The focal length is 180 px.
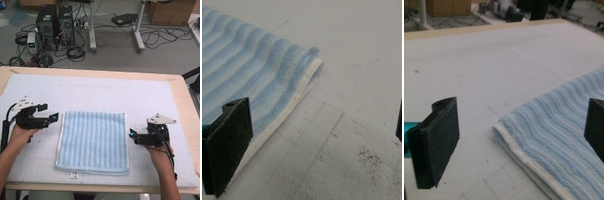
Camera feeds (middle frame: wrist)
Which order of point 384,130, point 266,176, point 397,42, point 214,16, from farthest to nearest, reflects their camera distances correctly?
point 214,16, point 397,42, point 384,130, point 266,176

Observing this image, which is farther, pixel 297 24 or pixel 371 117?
pixel 297 24

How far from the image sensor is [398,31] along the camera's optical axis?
0.778 ft

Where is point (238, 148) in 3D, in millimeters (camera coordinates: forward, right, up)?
(86, -30, -23)

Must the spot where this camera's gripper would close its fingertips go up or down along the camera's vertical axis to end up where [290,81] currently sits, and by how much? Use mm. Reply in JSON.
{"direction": "up", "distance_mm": 25}

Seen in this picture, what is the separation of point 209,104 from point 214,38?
102 millimetres

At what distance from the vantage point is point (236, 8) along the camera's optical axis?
0.269 meters

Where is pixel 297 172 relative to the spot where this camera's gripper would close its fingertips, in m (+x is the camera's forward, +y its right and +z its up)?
(0.019, -0.014, -0.046)

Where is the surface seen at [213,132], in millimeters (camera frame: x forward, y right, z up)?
(68, -33, -12)

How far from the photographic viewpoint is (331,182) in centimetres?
12.7

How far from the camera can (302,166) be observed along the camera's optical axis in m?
0.134

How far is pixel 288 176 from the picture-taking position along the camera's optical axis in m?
0.130

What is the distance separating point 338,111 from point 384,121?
4.0cm

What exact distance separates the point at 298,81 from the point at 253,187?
0.334 feet

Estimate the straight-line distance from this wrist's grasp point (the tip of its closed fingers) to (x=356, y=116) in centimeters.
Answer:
6.1

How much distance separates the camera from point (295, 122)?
156 mm

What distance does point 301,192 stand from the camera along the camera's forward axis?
0.124 meters

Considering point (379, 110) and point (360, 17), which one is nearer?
point (379, 110)

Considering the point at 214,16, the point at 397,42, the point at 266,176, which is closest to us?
the point at 266,176

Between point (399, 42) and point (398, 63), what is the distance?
0.132ft

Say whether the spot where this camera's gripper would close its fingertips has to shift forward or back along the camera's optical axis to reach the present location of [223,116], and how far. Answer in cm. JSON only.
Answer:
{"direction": "back", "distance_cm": 3.2}

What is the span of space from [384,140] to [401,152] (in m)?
0.015

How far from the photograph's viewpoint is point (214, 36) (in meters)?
0.228

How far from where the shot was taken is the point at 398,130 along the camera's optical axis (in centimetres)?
9.6

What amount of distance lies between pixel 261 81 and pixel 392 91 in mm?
130

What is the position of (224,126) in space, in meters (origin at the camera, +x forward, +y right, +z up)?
(0.076, -0.032, -0.011)

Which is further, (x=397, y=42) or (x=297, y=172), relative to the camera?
(x=397, y=42)
